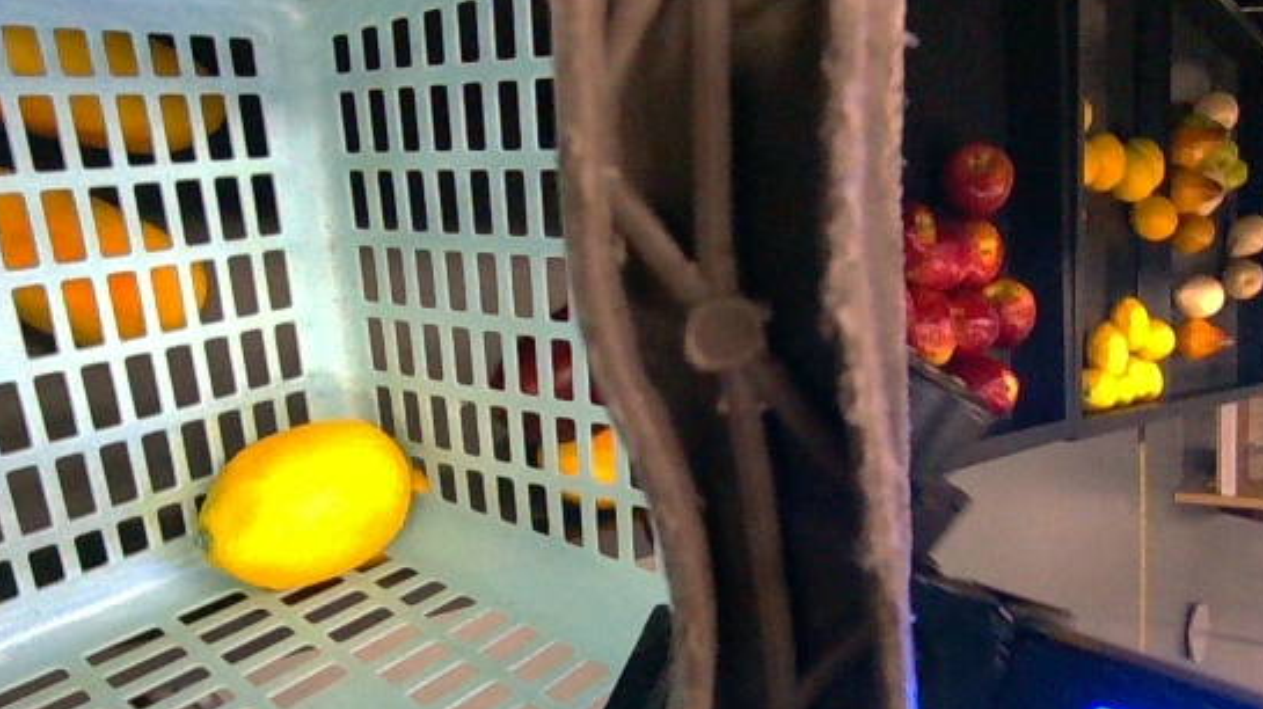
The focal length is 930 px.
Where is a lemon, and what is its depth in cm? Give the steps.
Location: (304, 501)
Edge pixels: (205, 544), (411, 465)
Apparent size = sqrt((411 - 205)^2 + (544 - 465)^2) = 221 px
Physical size ≈ 7.5 cm
Distance = focal length * physical size / apparent size = 930 * 7.5 / 221 = 31.6 cm
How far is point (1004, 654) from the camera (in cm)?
28.1
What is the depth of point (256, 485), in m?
0.317
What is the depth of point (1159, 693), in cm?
25.8
